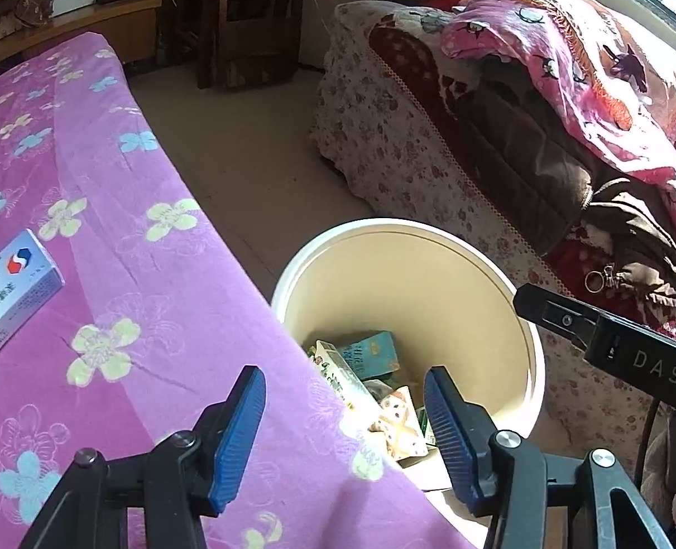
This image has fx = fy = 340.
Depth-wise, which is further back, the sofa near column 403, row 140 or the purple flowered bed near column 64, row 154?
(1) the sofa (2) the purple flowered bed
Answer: (1)
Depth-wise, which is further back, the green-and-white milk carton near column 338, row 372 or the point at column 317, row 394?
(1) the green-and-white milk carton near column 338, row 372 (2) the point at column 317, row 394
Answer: (1)
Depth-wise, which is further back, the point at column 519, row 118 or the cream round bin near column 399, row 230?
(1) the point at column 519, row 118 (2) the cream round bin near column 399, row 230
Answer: (1)
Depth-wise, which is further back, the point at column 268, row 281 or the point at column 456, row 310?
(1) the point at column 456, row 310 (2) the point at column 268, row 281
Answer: (2)
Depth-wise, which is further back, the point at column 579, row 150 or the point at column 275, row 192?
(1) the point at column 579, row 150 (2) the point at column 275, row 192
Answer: (2)
